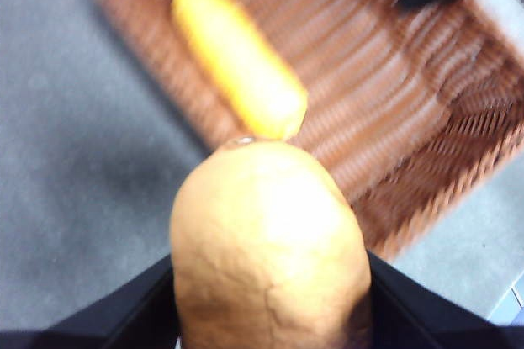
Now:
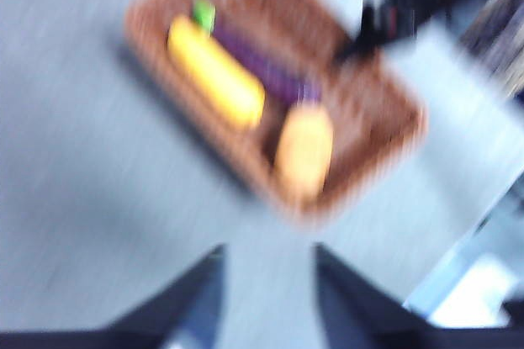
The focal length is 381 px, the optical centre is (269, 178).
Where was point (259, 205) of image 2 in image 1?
hidden
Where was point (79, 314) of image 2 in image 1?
out of view
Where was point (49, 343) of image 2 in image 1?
on the gripper
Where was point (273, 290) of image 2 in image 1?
hidden
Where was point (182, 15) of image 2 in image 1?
out of view
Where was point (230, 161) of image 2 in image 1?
hidden
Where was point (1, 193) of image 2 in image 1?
out of view
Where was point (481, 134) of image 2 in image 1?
out of view
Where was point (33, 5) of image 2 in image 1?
out of view
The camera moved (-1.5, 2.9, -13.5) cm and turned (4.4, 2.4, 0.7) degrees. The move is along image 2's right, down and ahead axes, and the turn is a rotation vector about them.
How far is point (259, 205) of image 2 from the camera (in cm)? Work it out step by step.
Same point in image 1: hidden, so can't triangulate
Depth by eye ~ 46.7 cm
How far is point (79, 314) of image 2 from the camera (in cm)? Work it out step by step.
Same point in image 1: out of view, so can't triangulate
Depth by eye ~ 35.1 cm
